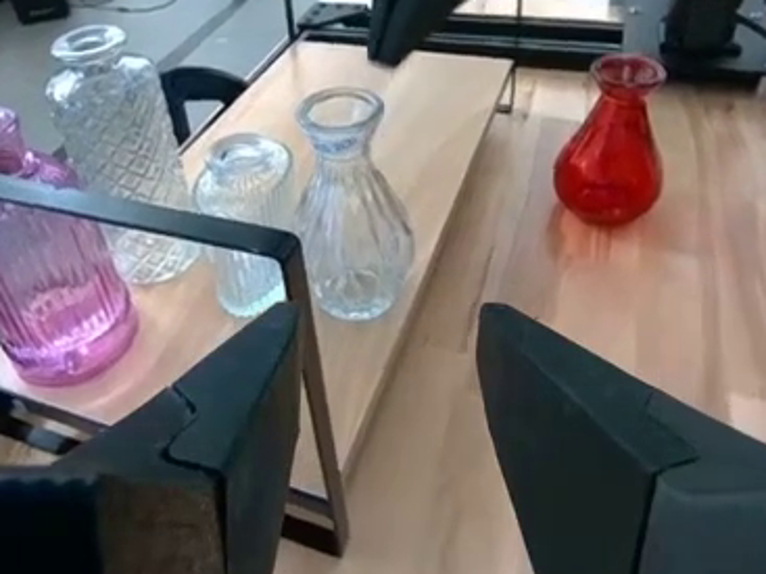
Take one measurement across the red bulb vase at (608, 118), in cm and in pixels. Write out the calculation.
Physical span ≈ 10.9 cm
Endpoints: (607, 226), (610, 55)
Apparent span = √((610 − 607)² + (226 − 55)²) = 171 px
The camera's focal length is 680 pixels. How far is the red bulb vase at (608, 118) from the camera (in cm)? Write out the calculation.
Distance from the camera = focal length × physical span / apparent span = 680 × 10.9 / 171 = 43.3 cm
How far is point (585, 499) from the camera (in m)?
0.07
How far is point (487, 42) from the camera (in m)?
0.65
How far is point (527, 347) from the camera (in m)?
0.09
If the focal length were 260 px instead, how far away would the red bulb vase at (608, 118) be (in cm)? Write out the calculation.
Distance from the camera = focal length × physical span / apparent span = 260 × 10.9 / 171 = 16.6 cm
